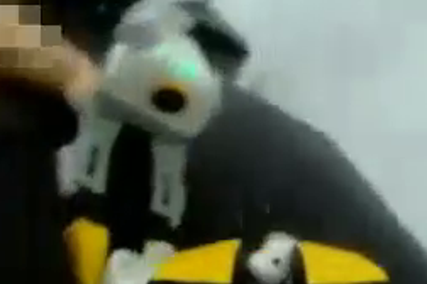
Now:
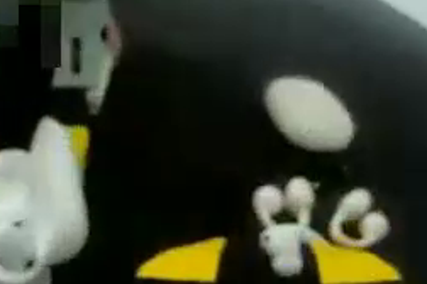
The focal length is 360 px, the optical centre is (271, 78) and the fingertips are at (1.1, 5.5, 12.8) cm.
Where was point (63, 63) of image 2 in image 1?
[157, 194]
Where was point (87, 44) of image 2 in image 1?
[175, 184]
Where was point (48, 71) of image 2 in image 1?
[148, 197]
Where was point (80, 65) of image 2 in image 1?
[169, 198]
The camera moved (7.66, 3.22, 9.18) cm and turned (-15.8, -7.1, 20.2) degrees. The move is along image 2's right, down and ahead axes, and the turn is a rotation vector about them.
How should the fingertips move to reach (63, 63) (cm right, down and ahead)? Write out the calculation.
Same point in image 1: (157, 194)
Lens distortion: too large to triangulate
Depth ≈ 14.9 cm
Right of the camera ≈ -9.8 cm
Down from the camera ≈ -0.7 cm
Offset = (right, down, depth) − fingertips = (-9.8, -0.7, 14.9) − (1.1, 5.5, 12.8) = (-10.9, -6.2, 2.1) cm
Between the fingers? no
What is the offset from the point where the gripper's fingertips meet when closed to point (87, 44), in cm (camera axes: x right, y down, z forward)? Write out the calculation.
Same point in image 1: (175, 184)
Lens distortion: too large to triangulate
Depth ≈ 16.1 cm
Right of the camera ≈ -9.1 cm
Down from the camera ≈ -1.7 cm
Offset = (right, down, depth) − fingertips = (-9.1, -1.7, 16.1) − (1.1, 5.5, 12.8) = (-10.2, -7.2, 3.3) cm
Between the fingers? no
